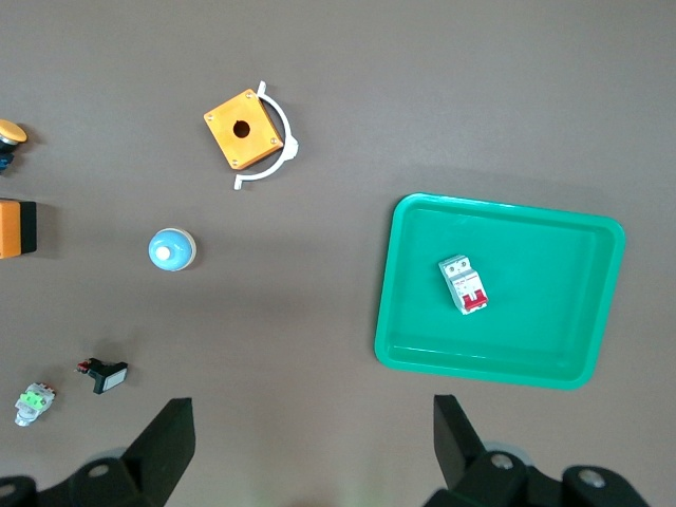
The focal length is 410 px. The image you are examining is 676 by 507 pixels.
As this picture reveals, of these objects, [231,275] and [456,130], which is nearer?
[456,130]

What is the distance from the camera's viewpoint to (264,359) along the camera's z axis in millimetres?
640

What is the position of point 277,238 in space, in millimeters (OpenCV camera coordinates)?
(-94, -25, 606)

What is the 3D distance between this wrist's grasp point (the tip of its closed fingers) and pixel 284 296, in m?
0.46

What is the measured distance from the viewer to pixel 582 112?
0.57 meters

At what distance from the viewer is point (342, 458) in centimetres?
66.8

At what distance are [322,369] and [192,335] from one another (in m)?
0.21

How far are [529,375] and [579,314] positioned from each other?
120 millimetres

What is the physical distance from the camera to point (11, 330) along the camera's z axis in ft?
2.09

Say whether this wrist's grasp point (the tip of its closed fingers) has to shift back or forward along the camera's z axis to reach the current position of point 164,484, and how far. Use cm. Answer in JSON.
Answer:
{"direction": "back", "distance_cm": 4.0}

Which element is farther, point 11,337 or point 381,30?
point 11,337

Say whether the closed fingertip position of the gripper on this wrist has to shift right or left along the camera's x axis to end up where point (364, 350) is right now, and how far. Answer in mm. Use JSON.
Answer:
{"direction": "right", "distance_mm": 49}

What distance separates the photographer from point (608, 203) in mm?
588

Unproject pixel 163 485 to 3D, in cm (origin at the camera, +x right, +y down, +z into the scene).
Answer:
(-5.4, 7.1, 12.4)

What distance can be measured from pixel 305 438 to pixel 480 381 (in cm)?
29.4

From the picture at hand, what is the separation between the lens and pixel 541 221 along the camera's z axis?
58.3 cm

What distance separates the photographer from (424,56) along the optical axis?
1.829 feet

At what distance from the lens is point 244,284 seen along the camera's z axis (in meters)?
0.62

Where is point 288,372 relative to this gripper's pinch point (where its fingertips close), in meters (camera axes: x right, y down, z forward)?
(-0.070, 0.125, 0.479)

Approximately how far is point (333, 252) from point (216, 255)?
0.18m

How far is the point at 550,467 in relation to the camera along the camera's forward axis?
0.66 meters

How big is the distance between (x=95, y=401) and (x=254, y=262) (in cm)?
35.3

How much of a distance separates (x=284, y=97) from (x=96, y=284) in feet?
1.32

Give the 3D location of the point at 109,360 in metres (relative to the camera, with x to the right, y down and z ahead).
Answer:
(-0.367, 0.167, 0.643)
